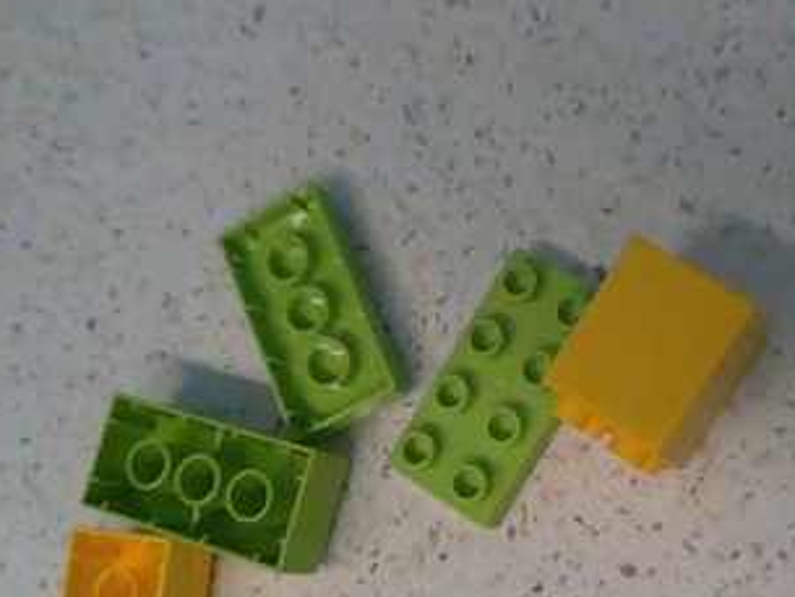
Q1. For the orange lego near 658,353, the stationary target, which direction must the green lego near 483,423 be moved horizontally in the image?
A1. right

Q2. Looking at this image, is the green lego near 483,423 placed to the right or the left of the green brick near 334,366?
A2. right

